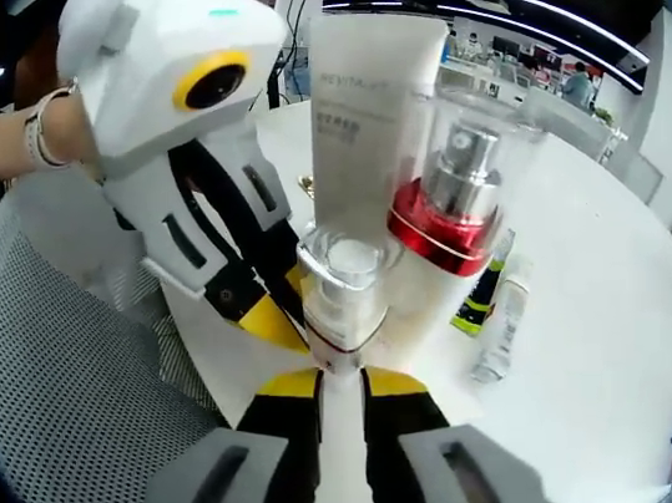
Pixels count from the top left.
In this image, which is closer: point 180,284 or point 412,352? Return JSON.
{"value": "point 180,284"}
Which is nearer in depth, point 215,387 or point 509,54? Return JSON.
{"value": "point 215,387"}
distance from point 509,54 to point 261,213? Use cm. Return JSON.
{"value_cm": 538.4}
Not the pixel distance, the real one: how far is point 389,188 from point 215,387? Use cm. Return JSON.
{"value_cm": 16.8}
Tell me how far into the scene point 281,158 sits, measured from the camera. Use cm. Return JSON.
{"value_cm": 36.7}
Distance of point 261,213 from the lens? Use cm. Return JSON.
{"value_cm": 12.4}
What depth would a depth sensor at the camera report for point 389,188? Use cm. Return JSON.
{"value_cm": 9.4}
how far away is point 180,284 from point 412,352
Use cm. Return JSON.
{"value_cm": 11.5}
